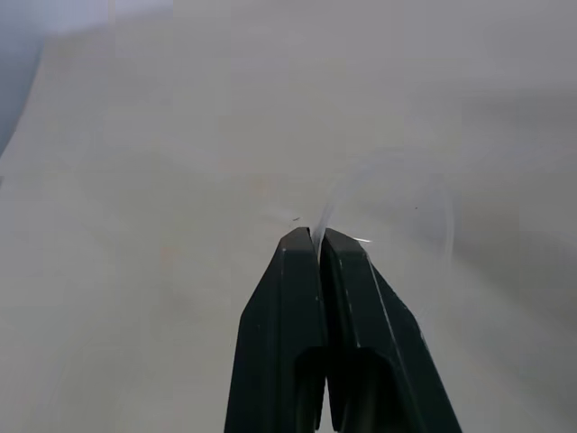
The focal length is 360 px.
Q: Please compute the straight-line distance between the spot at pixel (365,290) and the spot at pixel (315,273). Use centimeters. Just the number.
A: 1.0
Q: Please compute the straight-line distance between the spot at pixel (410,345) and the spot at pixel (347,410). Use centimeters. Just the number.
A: 1.7
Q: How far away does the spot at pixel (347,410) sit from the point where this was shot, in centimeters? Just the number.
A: 6.4
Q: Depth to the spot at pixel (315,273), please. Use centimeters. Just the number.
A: 7.0
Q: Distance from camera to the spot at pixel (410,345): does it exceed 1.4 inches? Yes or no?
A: yes
